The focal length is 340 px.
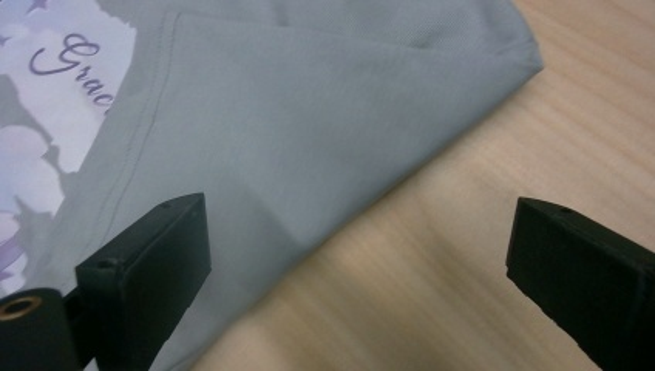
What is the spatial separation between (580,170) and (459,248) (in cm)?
5.4

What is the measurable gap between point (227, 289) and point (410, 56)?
118 mm

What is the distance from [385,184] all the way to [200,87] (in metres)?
0.09

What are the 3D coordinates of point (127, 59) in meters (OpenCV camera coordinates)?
(-0.090, -0.057, 0.150)

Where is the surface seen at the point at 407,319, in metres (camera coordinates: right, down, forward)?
(0.028, 0.047, 0.117)

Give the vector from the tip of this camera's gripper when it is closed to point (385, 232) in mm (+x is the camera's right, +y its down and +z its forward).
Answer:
(13, 11, 13)

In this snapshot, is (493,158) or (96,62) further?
(96,62)

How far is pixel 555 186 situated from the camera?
12.3 cm

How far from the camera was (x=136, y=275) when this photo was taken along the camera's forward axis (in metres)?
0.06

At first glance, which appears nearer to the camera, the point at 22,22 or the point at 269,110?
the point at 269,110

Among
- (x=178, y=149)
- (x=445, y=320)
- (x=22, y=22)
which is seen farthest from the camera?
(x=22, y=22)

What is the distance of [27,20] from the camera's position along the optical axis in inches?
6.33

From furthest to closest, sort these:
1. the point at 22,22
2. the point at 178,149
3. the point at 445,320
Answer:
1. the point at 22,22
2. the point at 178,149
3. the point at 445,320

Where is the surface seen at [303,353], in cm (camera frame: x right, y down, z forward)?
(-0.8, 5.9, 11.8)

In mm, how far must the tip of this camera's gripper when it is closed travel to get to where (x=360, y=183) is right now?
18

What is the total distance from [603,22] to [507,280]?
0.11m

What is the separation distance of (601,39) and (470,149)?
72 millimetres

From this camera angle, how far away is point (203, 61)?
14.7 cm

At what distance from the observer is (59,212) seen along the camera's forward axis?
0.13 meters

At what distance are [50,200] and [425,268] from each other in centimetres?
15.2

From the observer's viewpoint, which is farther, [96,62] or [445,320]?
[96,62]

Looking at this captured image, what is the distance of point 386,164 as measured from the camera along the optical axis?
0.13m

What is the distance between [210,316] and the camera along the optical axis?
12.1 centimetres

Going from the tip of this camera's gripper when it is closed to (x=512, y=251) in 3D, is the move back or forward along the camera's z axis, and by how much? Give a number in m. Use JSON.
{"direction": "back", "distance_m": 0.025}

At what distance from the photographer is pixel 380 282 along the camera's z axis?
12.1cm

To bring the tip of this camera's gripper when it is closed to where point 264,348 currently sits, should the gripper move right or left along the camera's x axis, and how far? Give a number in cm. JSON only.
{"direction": "left", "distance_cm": 3.1}

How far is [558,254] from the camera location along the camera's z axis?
0.07 meters
